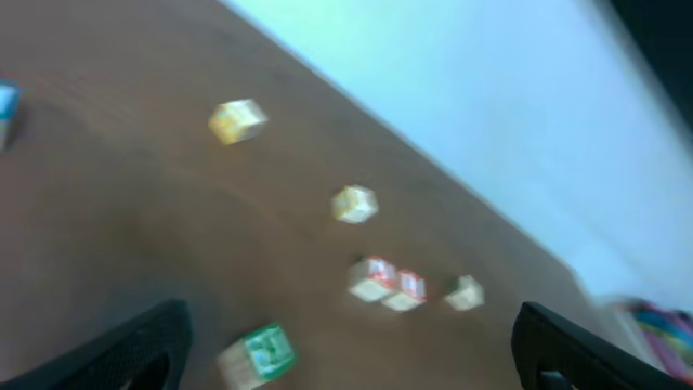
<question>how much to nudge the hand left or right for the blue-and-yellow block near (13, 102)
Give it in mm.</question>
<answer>Looks like 194 millimeters left.</answer>
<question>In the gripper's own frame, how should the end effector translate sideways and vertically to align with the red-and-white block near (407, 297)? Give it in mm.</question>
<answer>It's 61 millimeters right and 184 millimeters down in the gripper's frame.</answer>
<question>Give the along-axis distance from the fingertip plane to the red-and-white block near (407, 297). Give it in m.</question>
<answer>Estimated 0.211 meters.</answer>
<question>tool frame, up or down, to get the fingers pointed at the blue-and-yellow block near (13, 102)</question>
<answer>It's up.</answer>
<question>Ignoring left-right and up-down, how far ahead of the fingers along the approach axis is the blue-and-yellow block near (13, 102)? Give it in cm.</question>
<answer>13.3 centimeters along the approach axis.</answer>
